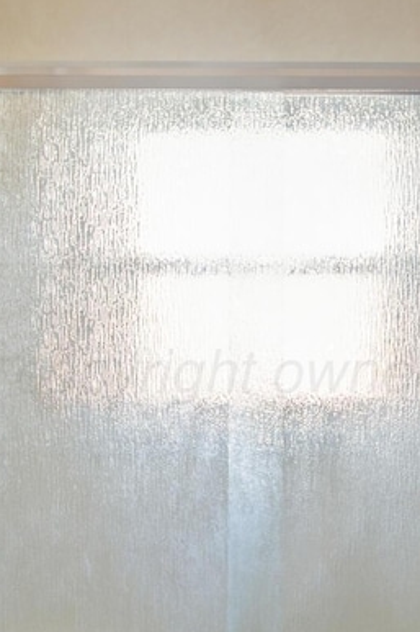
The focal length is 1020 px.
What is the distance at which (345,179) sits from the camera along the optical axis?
1947 millimetres

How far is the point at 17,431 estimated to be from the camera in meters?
1.95

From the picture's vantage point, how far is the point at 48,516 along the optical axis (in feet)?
6.41

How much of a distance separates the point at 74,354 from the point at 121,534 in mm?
356

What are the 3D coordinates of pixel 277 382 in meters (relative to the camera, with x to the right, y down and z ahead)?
(0.13, 0.13, 1.95)

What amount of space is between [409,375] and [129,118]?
0.72 m

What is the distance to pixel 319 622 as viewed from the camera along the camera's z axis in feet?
6.38

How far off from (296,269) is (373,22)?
1149mm

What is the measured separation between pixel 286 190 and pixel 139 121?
12.0 inches

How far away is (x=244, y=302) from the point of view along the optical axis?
76.5 inches

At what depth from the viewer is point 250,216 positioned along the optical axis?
6.38ft

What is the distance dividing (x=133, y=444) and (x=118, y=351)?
0.59 ft

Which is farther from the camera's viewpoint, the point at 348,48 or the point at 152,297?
the point at 348,48

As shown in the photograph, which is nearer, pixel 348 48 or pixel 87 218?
pixel 87 218

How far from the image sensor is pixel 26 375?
76.8 inches

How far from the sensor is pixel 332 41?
281 cm

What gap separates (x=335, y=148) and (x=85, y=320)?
573 millimetres

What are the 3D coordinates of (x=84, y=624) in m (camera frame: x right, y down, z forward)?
(-0.24, 0.59, 1.95)

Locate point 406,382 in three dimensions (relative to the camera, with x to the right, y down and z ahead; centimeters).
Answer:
(37, 13, 194)

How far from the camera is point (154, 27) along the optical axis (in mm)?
2823
